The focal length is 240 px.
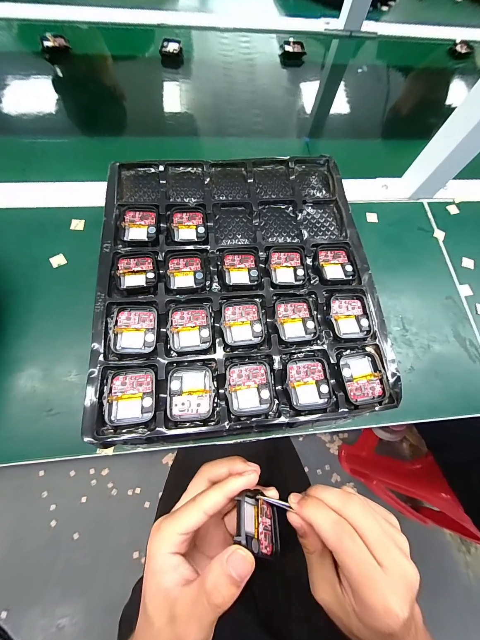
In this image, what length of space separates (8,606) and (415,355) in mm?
1231

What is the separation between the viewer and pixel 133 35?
76.5 centimetres

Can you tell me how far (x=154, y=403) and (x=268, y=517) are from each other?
12.7cm

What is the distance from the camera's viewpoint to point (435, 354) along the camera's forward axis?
0.933 feet

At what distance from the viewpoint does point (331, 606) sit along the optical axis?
0.570 feet

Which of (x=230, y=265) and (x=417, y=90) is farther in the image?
(x=417, y=90)

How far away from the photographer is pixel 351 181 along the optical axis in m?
0.370

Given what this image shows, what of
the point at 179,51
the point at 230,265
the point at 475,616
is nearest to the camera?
the point at 230,265

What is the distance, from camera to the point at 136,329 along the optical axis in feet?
0.696

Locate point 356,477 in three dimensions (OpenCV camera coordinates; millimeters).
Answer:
(420, 571, 866)

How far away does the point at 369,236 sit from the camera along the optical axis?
1.102 ft

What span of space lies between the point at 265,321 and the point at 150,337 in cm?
10.5

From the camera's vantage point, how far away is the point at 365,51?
0.914m

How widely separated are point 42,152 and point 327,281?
106.2 centimetres

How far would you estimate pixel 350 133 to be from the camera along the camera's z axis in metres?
1.121

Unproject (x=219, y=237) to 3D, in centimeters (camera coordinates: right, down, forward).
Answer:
(-2.2, -8.8, 25.6)

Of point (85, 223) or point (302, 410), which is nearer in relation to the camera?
point (302, 410)

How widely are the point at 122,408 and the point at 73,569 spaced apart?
0.957 metres

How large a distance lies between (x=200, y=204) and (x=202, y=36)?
47.1 centimetres

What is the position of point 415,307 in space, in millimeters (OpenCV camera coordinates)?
(222, -15, 303)

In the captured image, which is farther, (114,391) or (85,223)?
(85,223)

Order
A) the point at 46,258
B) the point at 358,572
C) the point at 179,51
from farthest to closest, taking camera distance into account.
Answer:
the point at 179,51, the point at 46,258, the point at 358,572

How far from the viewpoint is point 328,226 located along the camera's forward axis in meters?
0.267
